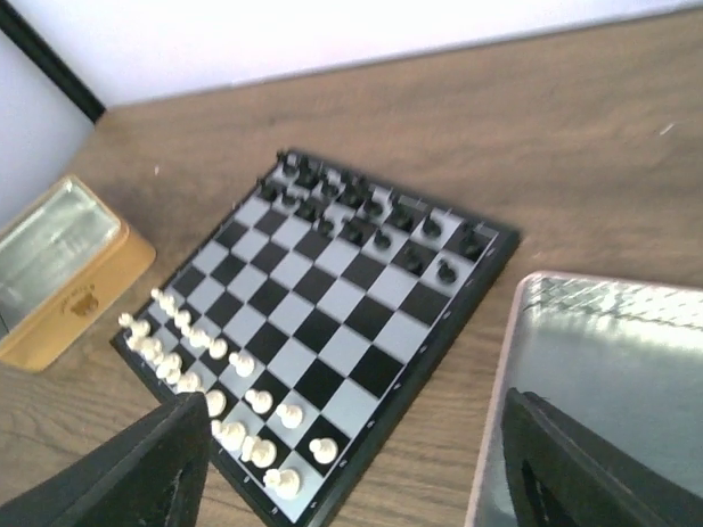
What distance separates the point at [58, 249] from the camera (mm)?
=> Estimated at 580mm.
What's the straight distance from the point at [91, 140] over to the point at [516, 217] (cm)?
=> About 69.0cm apart.
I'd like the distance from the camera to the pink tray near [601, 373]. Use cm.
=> Depth: 29.1cm.
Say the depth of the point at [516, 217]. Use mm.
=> 380mm, roughly.
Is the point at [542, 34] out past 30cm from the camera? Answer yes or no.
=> yes
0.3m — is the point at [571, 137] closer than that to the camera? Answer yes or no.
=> no
